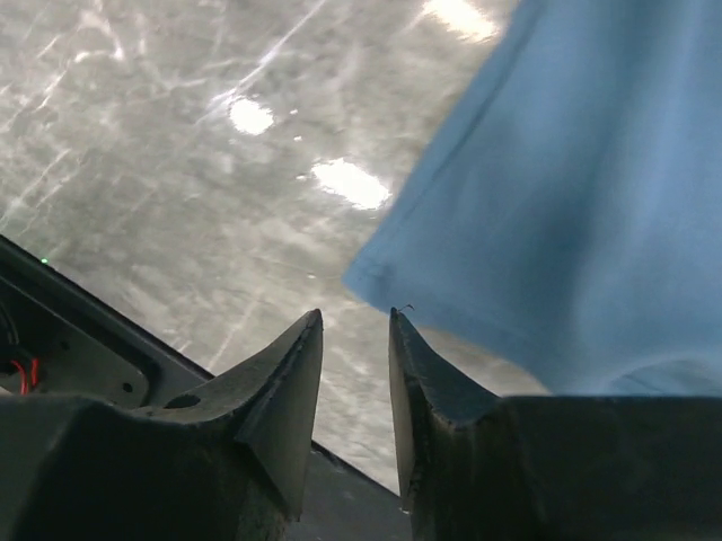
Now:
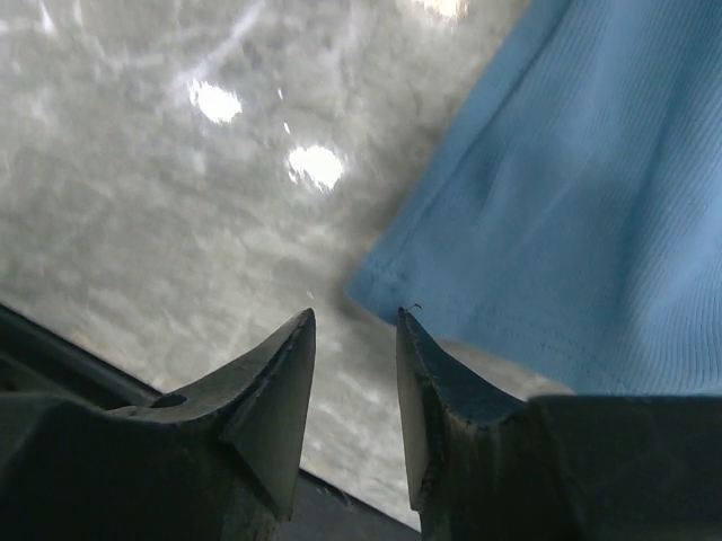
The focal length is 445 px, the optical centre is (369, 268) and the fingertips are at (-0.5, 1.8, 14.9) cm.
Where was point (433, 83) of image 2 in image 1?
[415, 107]
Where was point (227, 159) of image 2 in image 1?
[249, 162]
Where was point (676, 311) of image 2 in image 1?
[611, 301]
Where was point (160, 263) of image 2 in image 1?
[191, 245]
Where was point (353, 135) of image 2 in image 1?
[350, 146]
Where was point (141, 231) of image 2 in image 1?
[178, 218]
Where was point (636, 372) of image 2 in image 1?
[578, 354]
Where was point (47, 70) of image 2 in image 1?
[115, 88]
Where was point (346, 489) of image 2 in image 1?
[336, 452]
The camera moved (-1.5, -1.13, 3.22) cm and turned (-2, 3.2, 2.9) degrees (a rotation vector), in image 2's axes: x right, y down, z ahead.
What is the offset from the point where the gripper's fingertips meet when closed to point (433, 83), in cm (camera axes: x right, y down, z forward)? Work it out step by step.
In image 1: (415, 107)
Lens distortion: small
Without the rotation = (415, 107) rotated by (2, -3.2, -2.9) degrees = (382, 88)
Disparity in x = 382 - 433 = -51 px
Pixels from centre = 382 - 369 = 13 px
Depth = (focal length * move right - pixels from centre * move ahead) / disparity = (445 * (-1.5) - 13 * 3.22) / (-51) = (-667.5 - 41.86) / (-51) = -709.36 / (-51) = 13.9 cm
Right of the camera = (x - centre x) * depth / focal length = (433 - 369) * 13.9 / 445 = 2.0 cm
Down from the camera = (y - centre y) * depth / focal length = (83 - 268) * 13.9 / 445 = -5.8 cm
From the fingertips = (right, down, depth) - fingertips = (2.0, -5.8, 13.9) - (-0.5, 1.8, 14.9) = (2.5, -7.6, -1.0) cm
Between the fingers? no
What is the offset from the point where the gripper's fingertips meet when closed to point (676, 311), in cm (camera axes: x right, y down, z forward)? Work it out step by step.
In image 1: (611, 301)
Lens distortion: small
Without the rotation = (611, 301) rotated by (2, -3.2, -2.9) degrees = (580, 273)
Disparity in x = 580 - 676 = -96 px
Pixels from centre = 580 - 369 = 211 px
Depth = (focal length * move right - pixels from centre * move ahead) / disparity = (445 * (-1.5) - 211 * 3.22) / (-96) = (-667.5 - 679.42) / (-96) = -1346.92 / (-96) = 14.0 cm
Right of the camera = (x - centre x) * depth / focal length = (676 - 369) * 14.0 / 445 = 9.7 cm
Down from the camera = (y - centre y) * depth / focal length = (311 - 268) * 14.0 / 445 = 1.4 cm
From the fingertips = (right, down, depth) - fingertips = (9.7, 1.4, 14.0) - (-0.5, 1.8, 14.9) = (10.2, -0.4, -0.9) cm
Between the fingers? no
